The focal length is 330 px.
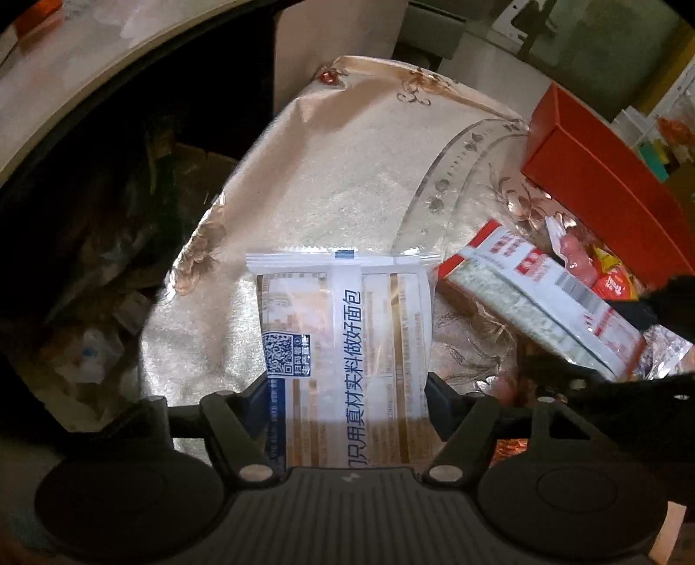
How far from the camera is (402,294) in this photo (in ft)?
0.475

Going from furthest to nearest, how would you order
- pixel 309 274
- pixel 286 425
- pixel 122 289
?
pixel 122 289 → pixel 309 274 → pixel 286 425

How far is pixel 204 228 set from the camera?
163 mm

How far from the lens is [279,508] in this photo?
49mm

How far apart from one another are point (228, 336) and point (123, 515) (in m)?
0.126

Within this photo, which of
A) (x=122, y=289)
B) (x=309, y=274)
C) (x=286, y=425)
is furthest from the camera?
(x=122, y=289)

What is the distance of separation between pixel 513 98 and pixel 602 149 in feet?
2.925

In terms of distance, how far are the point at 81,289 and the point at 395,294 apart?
0.249 m

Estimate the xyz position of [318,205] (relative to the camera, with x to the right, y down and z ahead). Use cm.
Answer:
(-2.0, -6.2, 20.2)

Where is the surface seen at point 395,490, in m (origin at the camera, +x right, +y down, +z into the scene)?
(0.009, 0.037, 0.055)

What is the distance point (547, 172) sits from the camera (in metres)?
0.252

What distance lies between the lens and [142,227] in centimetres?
21.7

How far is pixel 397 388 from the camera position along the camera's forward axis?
5.33 inches

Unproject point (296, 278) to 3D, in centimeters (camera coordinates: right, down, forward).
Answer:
(-2.4, -1.0, 14.4)

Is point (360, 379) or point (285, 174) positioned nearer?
point (360, 379)

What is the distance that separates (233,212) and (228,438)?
0.138 meters

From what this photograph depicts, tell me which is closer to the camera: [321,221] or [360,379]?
[360,379]

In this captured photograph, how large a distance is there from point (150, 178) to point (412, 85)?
276 millimetres

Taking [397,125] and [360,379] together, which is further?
[397,125]

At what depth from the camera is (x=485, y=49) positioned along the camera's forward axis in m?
1.103

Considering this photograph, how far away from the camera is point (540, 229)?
0.239 m

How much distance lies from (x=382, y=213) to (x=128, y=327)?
0.764ft

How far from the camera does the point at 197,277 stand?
0.529ft
